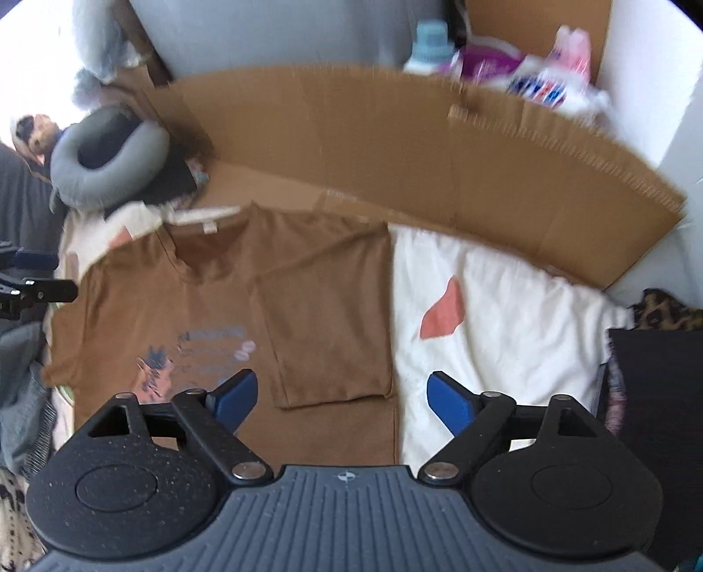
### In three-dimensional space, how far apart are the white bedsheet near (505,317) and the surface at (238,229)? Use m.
0.405 meters

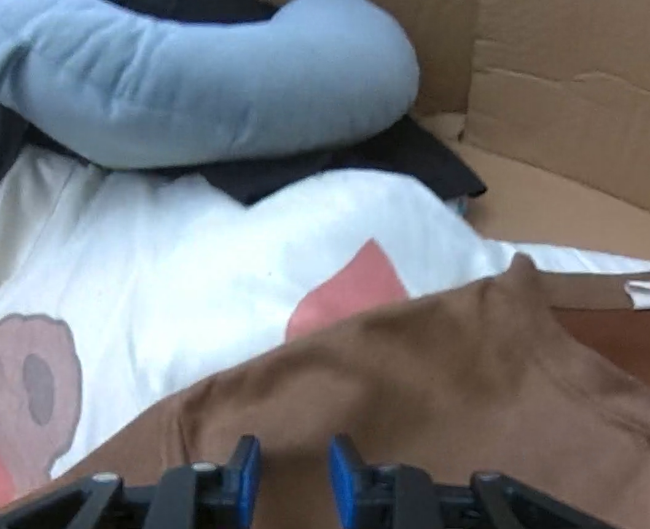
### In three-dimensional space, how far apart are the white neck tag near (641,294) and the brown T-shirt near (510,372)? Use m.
0.119 meters

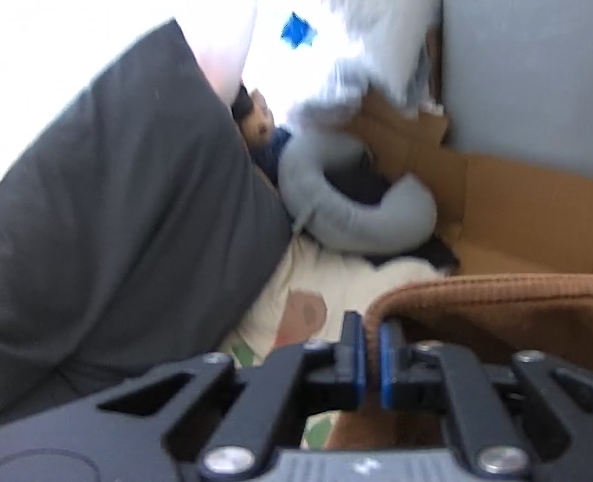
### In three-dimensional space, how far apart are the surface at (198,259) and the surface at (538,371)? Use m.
0.607 meters

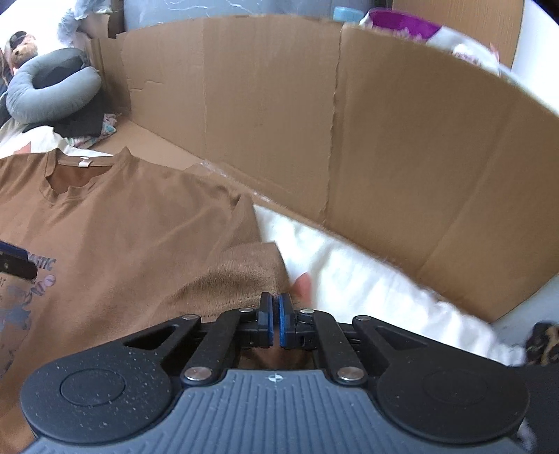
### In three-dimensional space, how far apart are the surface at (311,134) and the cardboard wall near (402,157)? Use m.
0.088 meters

